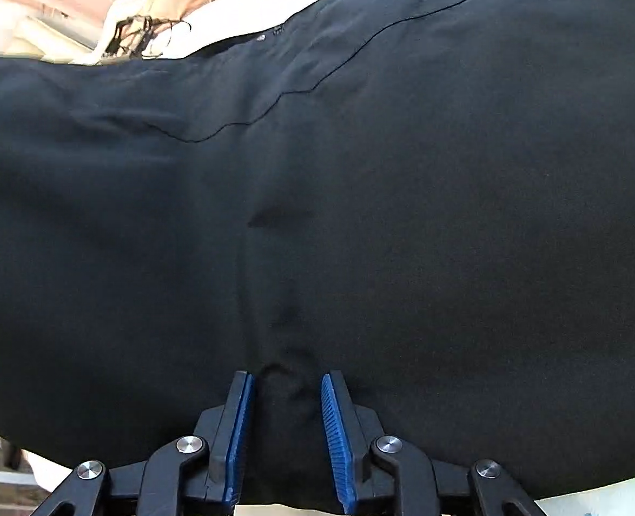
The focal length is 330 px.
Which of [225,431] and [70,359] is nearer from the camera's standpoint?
[225,431]

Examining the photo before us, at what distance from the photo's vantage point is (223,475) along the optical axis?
0.060 metres

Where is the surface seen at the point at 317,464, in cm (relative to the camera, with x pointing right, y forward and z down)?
(0.1, 10.2, 7.3)

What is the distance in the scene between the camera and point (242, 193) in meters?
0.157

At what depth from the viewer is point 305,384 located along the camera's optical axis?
0.114m

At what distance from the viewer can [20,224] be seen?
0.350ft

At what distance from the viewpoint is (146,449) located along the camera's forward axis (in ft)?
0.329

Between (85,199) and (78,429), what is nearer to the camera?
(78,429)

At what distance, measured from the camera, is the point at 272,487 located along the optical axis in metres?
0.105

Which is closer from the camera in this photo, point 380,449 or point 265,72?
point 380,449

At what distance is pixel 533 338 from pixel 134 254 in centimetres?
16.2

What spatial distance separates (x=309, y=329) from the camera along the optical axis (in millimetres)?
121

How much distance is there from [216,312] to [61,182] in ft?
0.345

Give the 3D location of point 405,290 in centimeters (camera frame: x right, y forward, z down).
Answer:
(2.9, 10.8, 1.0)

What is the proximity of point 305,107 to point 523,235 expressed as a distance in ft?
0.403

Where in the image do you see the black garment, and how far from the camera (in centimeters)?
(280, 207), 14.1 centimeters

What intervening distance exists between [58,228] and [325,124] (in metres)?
0.134

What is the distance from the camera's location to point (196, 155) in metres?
0.187
